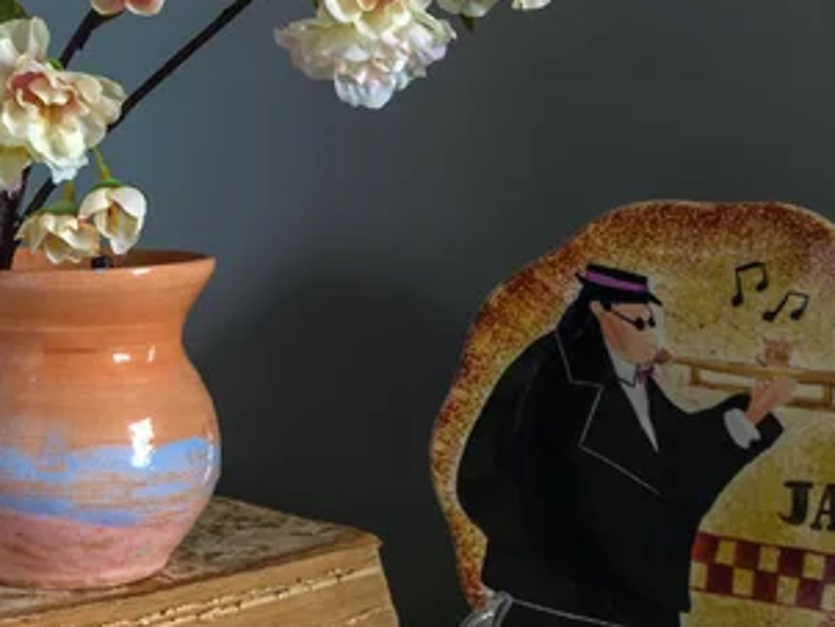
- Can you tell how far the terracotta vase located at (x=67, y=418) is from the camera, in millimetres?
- 884 mm
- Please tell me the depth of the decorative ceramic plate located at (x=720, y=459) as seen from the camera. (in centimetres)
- 96.9 cm
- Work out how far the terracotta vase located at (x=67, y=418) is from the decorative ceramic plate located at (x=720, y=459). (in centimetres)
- 23.0 cm
